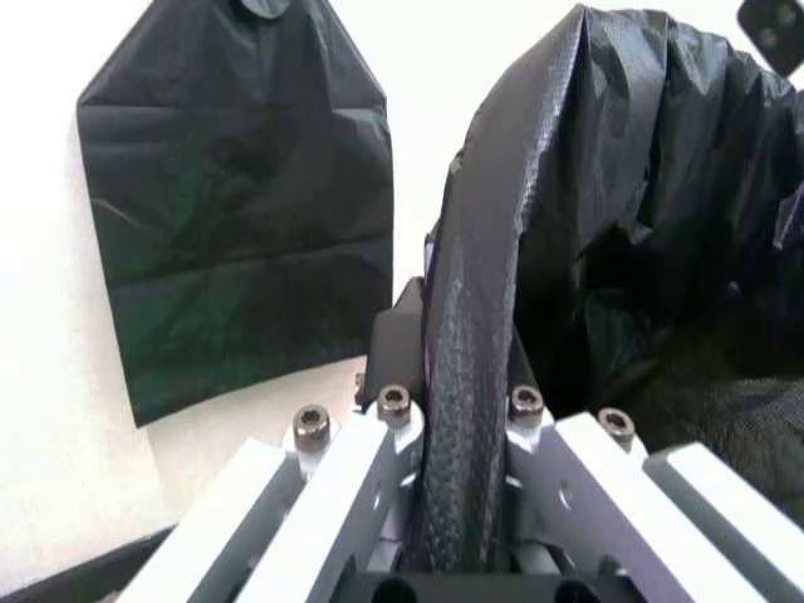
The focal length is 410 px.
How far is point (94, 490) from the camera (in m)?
0.46
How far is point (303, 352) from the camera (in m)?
0.50
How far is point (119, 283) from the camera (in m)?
0.38
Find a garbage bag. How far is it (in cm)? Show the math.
Pixel: (233, 124)
Edge pixels: (94, 222), (391, 169)
Span in pixels = sqrt((391 - 94)^2 + (222 - 169)^2) = 302 px
Actual span ≈ 30.3 cm
Distance from the camera = focal length * actual span / span in pixels = 410 * 30.3 / 302 = 41.1 cm
